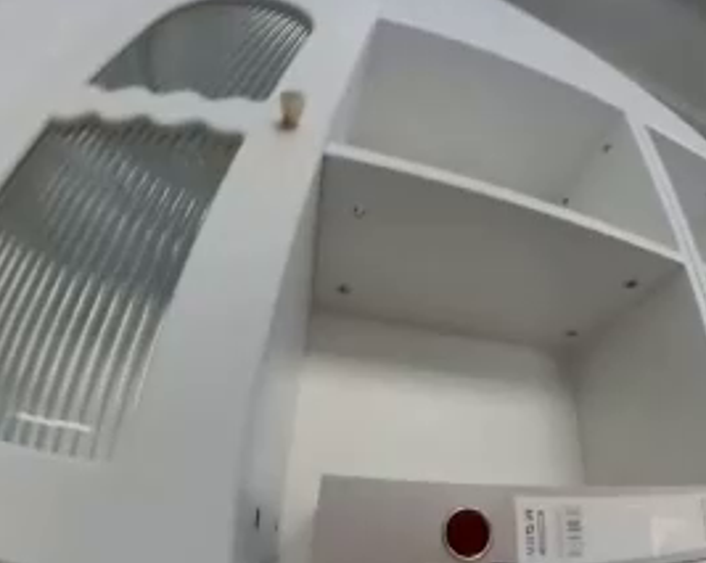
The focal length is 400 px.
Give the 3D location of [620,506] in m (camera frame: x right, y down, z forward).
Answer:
(0.164, 0.140, 0.185)

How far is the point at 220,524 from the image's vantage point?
170mm

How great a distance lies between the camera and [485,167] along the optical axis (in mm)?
685

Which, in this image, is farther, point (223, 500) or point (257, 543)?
point (257, 543)

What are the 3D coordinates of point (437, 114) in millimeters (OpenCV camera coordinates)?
(123, -269, 631)

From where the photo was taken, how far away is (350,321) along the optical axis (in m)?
0.54

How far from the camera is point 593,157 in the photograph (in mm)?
606

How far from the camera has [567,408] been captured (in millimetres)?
492

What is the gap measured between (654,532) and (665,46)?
8.631ft

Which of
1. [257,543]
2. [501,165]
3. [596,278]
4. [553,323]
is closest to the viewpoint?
[257,543]

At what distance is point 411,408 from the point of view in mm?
477

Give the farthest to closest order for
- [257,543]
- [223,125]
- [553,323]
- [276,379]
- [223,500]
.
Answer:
[553,323] > [223,125] > [276,379] > [257,543] > [223,500]

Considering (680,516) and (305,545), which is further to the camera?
(305,545)

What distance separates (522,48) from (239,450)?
61.12 inches

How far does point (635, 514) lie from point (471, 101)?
23.75 inches

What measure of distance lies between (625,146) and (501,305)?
1.097ft

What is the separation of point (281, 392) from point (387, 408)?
18.9 centimetres

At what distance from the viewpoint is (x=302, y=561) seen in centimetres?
35.6

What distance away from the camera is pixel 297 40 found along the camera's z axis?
450mm

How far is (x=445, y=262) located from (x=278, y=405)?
0.750 ft

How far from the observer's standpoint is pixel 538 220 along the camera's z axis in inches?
14.09

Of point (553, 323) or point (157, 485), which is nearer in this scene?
point (157, 485)

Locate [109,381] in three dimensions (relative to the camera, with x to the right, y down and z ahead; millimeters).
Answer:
(-137, 49, 215)
